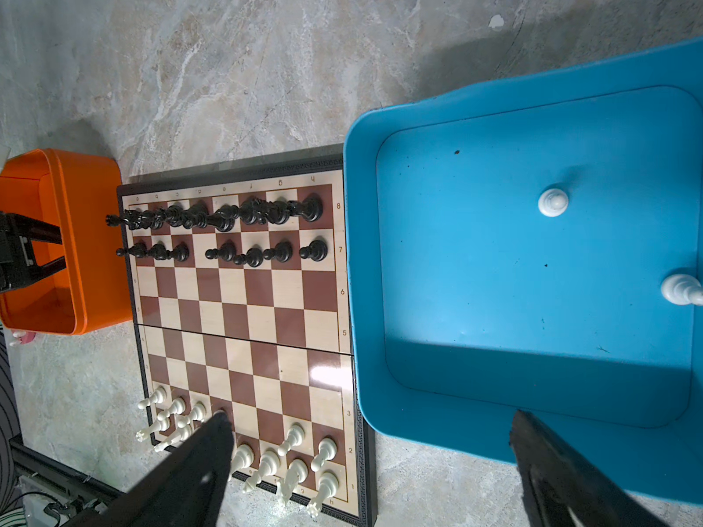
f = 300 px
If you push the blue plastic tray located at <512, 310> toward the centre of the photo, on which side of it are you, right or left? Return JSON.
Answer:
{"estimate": "right"}
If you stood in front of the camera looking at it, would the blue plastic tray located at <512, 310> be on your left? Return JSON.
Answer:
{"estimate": "yes"}
